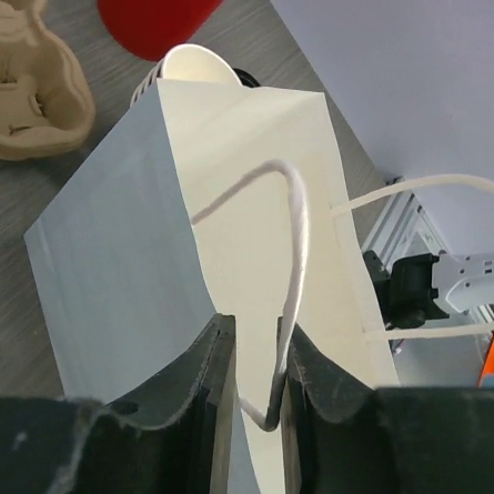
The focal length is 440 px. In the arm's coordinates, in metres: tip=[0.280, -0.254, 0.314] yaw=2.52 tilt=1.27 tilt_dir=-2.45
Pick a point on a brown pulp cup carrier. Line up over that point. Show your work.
Brown pulp cup carrier: pixel (12, 83)
Where the gripper would land: (40, 370)
Error right in the picture ≈ -0.063 m
Error up in the picture ≈ 0.240 m
Picture right, in the arm's axes = (cos(yaw), sin(yaw)) = (cos(2.52), sin(2.52)) = (-0.813, 0.582)
Picture up, in the arm's axes = (-sin(yaw), cos(yaw)) = (-0.582, -0.813)
Move = error right × picture right + error up × picture up = -0.063 × (-0.813, 0.582) + 0.240 × (-0.582, -0.813) = (-0.088, -0.232) m
Goal = tip + move = (0.280, -0.254) + (-0.088, -0.232) = (0.192, -0.486) m
Length of the move = √((-0.088)² + (-0.232)²) = 0.248 m
Already lined up (within 0.02 m)? 0.248 ≥ 0.02, so no
